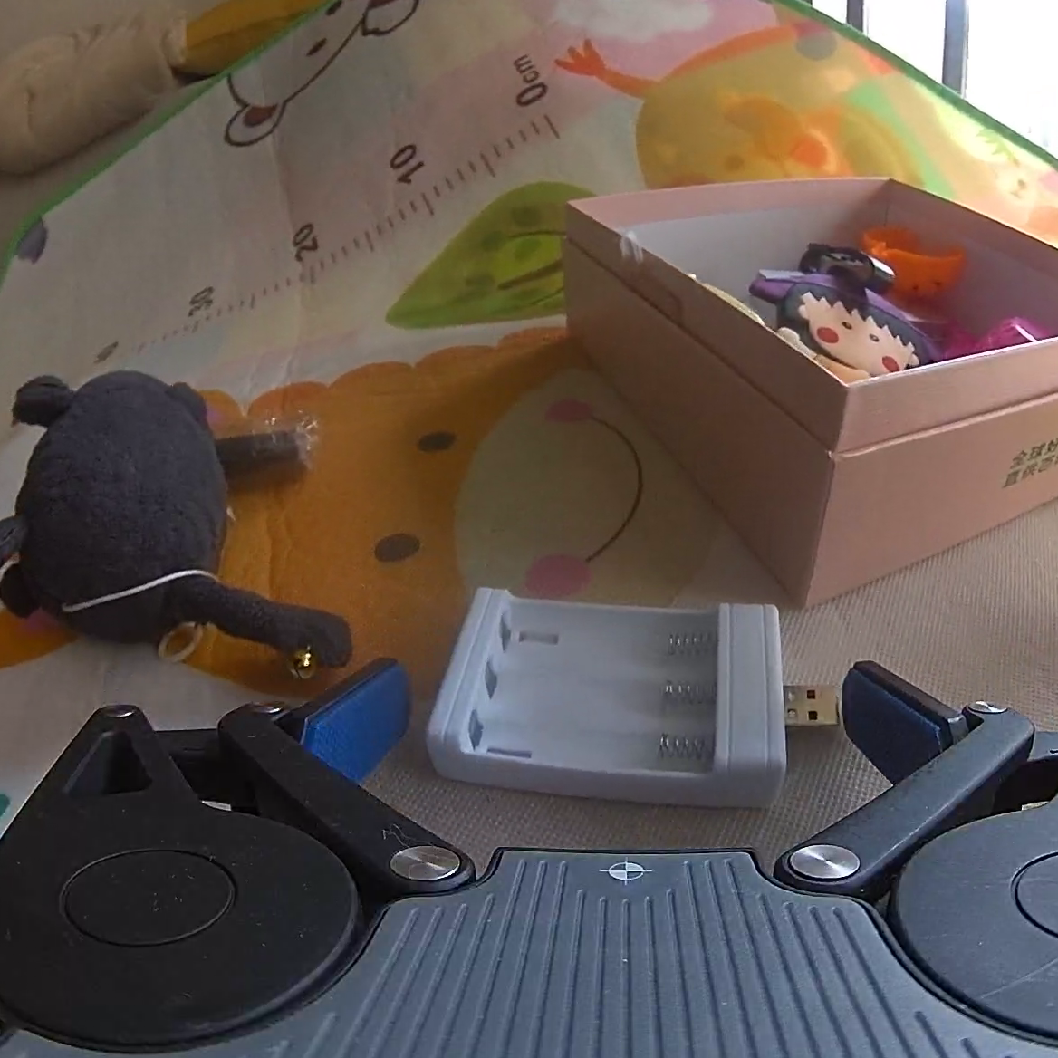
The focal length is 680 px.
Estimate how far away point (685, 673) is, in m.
0.156
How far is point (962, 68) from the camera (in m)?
2.044
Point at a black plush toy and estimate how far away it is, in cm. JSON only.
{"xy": [124, 503], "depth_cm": 14.8}
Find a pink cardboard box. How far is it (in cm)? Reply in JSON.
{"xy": [939, 466], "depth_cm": 16.4}
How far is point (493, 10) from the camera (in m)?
0.416
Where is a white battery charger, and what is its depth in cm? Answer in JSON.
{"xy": [613, 702], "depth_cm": 15.1}
